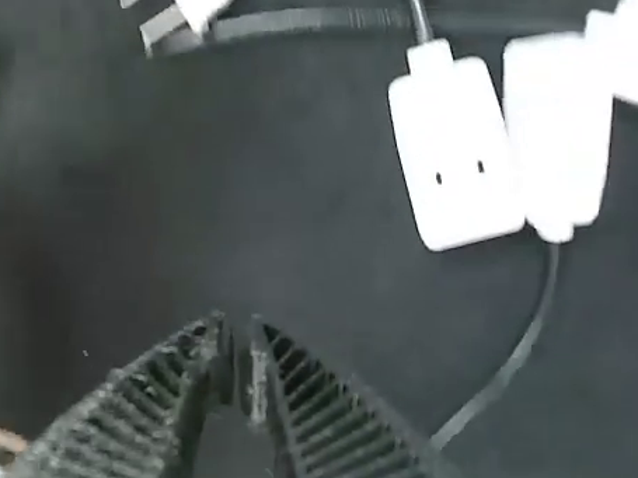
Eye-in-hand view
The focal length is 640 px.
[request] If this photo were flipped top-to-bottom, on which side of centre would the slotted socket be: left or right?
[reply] right
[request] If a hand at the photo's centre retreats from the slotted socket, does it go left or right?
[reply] left
